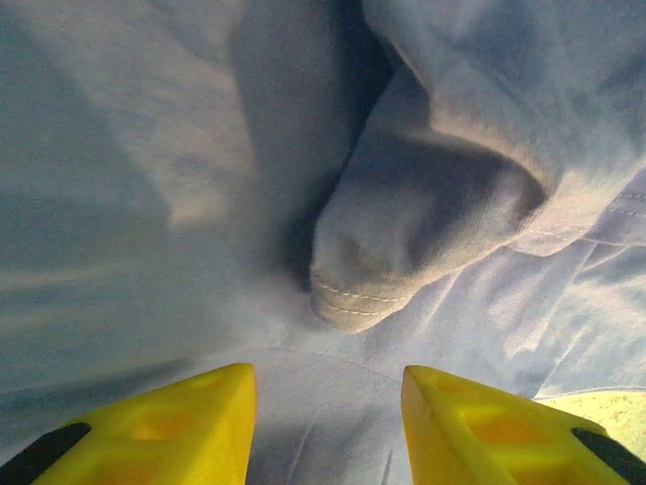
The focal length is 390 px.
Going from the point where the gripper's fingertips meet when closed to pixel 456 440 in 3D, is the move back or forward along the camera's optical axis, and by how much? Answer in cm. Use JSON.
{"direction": "back", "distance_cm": 3.4}

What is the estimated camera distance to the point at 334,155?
0.104 meters

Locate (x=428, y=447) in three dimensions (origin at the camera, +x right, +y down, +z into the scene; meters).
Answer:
(0.019, 0.037, 0.071)

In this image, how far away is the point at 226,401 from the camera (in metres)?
0.072

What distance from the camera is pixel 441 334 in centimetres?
14.9

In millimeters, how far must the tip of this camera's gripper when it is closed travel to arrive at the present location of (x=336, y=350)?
35

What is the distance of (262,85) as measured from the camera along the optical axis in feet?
0.295

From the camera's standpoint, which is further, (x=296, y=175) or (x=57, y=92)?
(x=296, y=175)

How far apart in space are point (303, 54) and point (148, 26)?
1.31 inches

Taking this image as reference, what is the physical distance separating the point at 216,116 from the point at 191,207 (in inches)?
0.86

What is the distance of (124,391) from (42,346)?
0.023 m

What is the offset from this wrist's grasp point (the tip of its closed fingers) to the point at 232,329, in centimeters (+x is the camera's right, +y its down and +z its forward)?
(-2.6, -1.0, 1.6)

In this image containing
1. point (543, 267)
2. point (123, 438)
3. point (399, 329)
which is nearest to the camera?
point (123, 438)

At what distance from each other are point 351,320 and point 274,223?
0.034 metres

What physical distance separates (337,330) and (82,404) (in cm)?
7.2

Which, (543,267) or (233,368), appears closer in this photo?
(233,368)

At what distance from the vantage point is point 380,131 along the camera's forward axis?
96 millimetres

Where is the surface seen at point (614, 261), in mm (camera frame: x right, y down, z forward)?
(140, 9, 186)

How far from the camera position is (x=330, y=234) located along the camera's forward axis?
0.324 feet

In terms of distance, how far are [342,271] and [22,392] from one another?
0.263ft

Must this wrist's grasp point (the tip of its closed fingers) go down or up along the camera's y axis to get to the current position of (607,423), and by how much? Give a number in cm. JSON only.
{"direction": "down", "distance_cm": 8.5}

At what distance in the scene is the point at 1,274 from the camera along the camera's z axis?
8.1 centimetres

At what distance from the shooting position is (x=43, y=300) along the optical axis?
0.086 metres

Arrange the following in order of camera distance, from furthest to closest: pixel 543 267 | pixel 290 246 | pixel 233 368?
pixel 543 267 > pixel 290 246 > pixel 233 368

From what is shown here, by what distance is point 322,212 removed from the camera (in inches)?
4.05

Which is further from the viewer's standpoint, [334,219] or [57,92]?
[334,219]

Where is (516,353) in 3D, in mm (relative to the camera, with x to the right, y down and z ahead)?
(88, 50, 177)
